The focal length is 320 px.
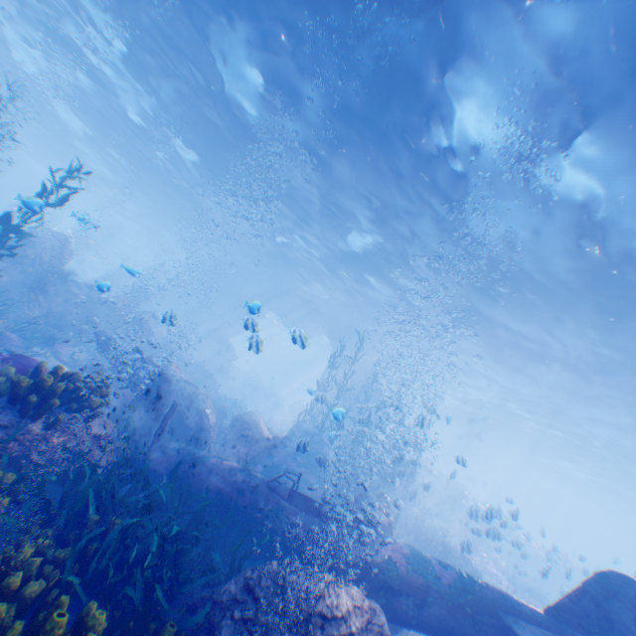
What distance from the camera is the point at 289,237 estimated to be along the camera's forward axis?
74.2ft

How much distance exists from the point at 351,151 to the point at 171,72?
8.96m

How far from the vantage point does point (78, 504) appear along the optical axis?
438 centimetres

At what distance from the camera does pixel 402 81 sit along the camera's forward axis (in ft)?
30.8

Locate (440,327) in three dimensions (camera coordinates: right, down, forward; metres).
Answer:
(8.84, 0.68, 22.91)

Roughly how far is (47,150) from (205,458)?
44.1 meters

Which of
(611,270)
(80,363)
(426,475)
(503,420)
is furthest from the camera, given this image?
(503,420)

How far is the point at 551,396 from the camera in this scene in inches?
926

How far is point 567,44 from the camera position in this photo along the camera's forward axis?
22.8 feet

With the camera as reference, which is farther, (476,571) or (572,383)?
(572,383)

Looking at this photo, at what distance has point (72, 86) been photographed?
1975 centimetres

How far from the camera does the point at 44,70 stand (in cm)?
1967

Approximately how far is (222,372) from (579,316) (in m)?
27.8

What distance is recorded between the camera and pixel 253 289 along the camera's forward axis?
106 ft

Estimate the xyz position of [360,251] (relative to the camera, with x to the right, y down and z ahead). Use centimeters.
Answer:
(257, -402, 1936)

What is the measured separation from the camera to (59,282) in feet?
50.6

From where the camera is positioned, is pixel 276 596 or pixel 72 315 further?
pixel 72 315

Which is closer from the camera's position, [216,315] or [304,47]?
[304,47]

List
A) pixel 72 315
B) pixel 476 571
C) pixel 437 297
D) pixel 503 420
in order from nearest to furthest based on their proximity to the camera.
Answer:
pixel 476 571
pixel 72 315
pixel 437 297
pixel 503 420

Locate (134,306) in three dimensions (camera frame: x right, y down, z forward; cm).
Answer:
(-1713, -107, 2972)

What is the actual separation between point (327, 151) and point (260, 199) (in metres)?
7.66

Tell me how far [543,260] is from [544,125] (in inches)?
228

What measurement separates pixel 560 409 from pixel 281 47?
2954 cm
